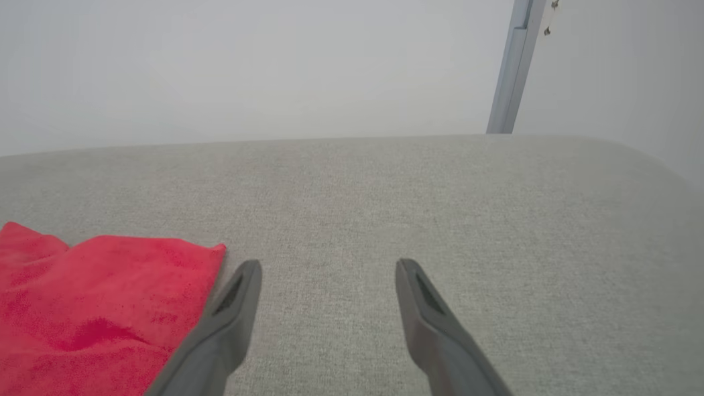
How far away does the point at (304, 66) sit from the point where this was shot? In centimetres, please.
approx. 56.2 centimetres

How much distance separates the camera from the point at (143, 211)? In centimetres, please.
approx. 28.8 centimetres

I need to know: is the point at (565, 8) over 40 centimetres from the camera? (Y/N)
Y

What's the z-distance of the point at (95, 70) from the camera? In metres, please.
approx. 0.551 metres

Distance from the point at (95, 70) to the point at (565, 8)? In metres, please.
approx. 0.811 metres

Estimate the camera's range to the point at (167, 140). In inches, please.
approx. 24.5 inches

